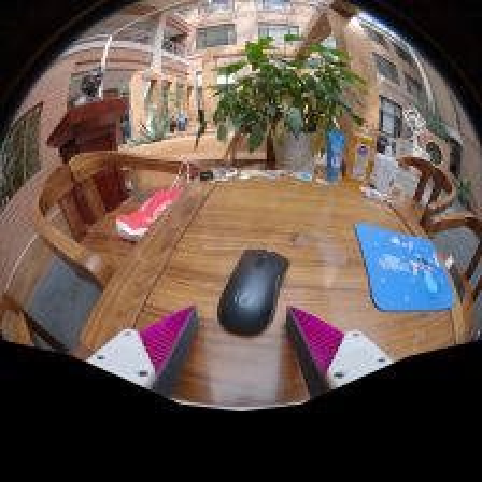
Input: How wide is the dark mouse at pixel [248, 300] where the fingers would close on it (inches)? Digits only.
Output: 2.2
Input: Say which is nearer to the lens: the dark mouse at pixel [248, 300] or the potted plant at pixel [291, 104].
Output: dark mouse
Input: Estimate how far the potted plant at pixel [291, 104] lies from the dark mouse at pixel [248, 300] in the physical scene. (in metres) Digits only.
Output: 0.948
